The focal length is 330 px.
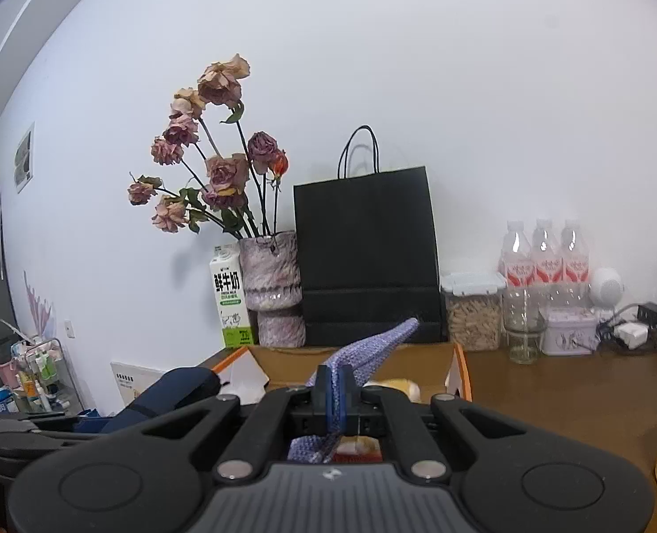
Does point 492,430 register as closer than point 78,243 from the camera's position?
Yes

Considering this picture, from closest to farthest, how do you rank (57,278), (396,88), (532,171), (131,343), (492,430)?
(492,430) < (532,171) < (396,88) < (131,343) < (57,278)

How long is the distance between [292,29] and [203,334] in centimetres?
85.5

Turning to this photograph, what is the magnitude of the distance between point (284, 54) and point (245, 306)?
0.606 m

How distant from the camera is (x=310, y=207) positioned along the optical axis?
60.0 cm

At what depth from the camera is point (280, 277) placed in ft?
2.088

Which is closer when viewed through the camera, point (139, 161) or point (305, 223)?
point (305, 223)

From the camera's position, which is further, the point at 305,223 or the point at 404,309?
the point at 305,223

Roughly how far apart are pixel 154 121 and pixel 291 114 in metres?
0.481

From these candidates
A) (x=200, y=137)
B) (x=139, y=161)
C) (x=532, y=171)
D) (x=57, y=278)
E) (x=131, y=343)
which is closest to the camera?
(x=532, y=171)

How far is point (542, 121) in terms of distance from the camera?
511 millimetres

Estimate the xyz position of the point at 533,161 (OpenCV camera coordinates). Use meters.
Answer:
(0.398, -0.216, 0.534)

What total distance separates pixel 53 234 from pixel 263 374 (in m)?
1.414

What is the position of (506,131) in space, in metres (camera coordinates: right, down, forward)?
(0.347, -0.274, 0.543)

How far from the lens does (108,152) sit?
93.4cm

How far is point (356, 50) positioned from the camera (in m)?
0.614

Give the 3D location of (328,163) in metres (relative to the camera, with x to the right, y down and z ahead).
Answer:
(0.000, -0.219, 0.679)

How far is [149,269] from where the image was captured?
0.929 m

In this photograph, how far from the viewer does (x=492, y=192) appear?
0.577 metres

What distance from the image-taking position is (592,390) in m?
0.323

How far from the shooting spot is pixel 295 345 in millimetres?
670

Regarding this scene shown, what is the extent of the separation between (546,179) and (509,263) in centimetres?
19.6

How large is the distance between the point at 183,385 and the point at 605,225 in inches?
29.56
